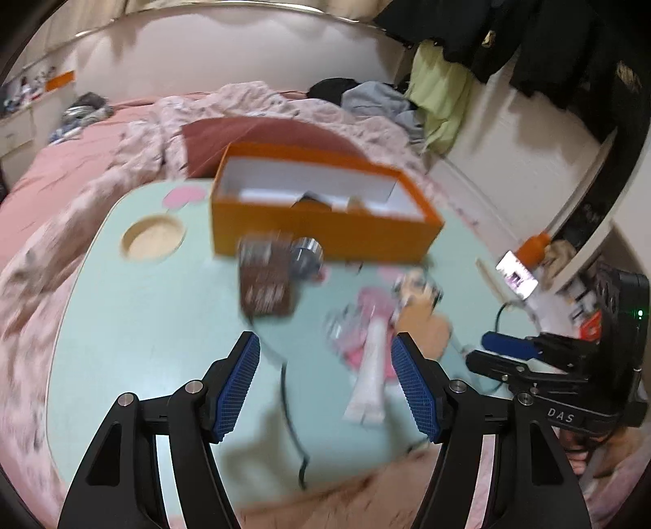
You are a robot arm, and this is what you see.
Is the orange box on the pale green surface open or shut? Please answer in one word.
Open
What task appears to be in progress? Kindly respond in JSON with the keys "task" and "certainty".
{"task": "possibly sorting or tidying small items on a pale green surface, perhaps into an orange box", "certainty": "low"}
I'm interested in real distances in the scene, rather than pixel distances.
How far off is the point at column 192, row 345 from the point at column 212, row 123? A rough figure will do.
About 41 cm
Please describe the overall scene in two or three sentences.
A pale green board or tabletop holding an orange box, a white tube and various small items stands in front of a bed with pink bedding. Dark and light green garments hang against the white wall at the upper right. Two black gripper fingers with blue pads extend into the foreground, and another black robotic device is visible on the right.
If you stretched a string from the point at column 465, row 405 straight to the point seen at column 266, row 285, how long would it be? A rough figure will do.
About 15 cm
Does the point seen at column 266, row 285 appear deeper in the image than the point at column 310, row 140?
No
